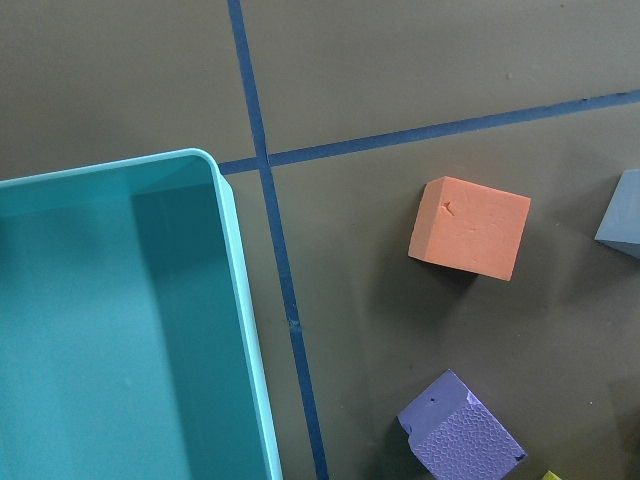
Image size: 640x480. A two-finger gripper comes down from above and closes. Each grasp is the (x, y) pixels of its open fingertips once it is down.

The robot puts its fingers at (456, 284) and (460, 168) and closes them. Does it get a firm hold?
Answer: Yes

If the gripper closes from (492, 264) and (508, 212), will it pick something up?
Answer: No

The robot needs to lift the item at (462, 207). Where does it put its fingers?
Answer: [[445, 282], [482, 174]]

